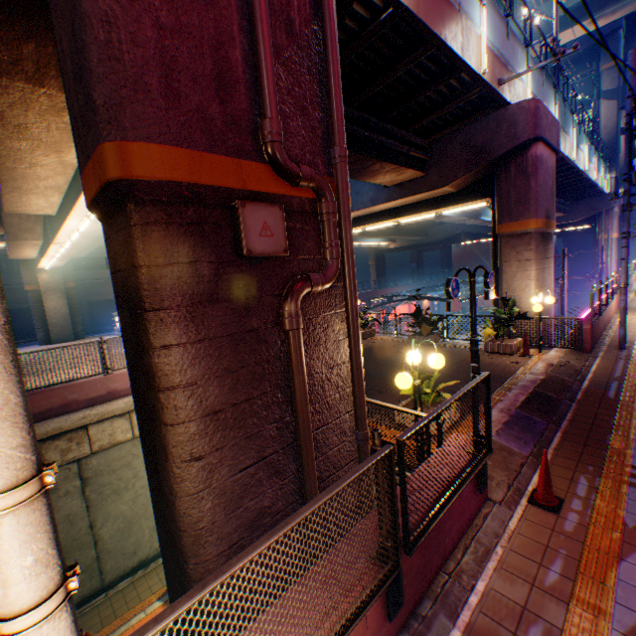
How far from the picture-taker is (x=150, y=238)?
9.84 ft

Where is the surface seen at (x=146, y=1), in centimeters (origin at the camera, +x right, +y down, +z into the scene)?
(-151, -279, 281)

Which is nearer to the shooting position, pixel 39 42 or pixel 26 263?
pixel 39 42

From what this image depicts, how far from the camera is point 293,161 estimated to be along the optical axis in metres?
3.98

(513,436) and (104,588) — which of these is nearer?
(513,436)

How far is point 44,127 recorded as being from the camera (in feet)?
19.6

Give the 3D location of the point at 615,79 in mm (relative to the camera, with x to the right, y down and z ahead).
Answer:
(29818, -23845, 31859)

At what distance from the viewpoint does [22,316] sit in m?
35.5

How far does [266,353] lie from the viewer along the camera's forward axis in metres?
3.87

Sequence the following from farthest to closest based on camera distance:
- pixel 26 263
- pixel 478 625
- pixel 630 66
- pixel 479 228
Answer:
pixel 479 228 > pixel 26 263 > pixel 630 66 > pixel 478 625

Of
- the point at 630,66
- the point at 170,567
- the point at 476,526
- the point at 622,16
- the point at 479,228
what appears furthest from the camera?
the point at 479,228

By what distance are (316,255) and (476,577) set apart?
4.45m

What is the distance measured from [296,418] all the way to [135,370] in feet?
6.49

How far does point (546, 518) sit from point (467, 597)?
74.4 inches

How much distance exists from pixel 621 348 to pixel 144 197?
51.1 feet

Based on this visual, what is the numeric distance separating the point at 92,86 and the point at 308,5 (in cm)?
301

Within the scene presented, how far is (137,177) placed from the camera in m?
2.85

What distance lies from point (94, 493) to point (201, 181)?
11751 millimetres

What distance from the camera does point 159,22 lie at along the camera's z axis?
2.88 metres

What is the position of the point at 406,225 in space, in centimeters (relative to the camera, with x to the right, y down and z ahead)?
(1217, -1271, 4350)

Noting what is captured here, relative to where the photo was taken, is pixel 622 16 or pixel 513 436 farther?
pixel 622 16

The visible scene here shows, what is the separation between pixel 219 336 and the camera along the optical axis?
343cm

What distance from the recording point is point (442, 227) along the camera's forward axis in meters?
46.1
